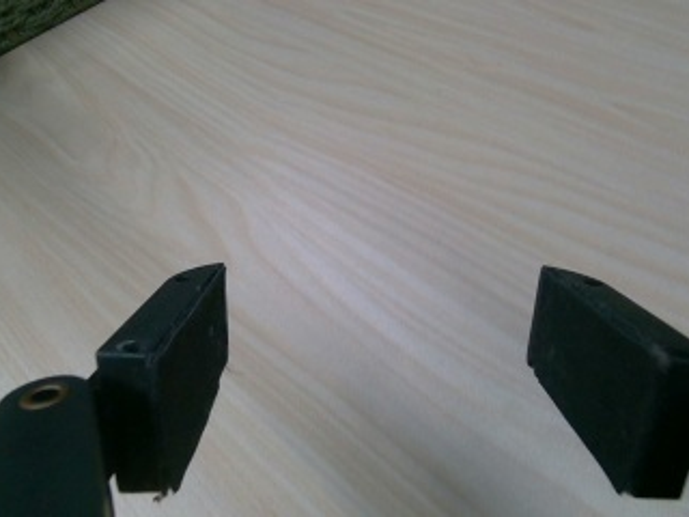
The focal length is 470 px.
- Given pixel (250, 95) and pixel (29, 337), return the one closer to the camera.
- pixel (29, 337)
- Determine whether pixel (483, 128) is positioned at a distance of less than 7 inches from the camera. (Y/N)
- N
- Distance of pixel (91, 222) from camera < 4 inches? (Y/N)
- N
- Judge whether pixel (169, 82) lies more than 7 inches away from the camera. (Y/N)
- Y
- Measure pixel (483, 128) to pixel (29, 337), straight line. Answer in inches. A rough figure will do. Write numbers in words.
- nine inches
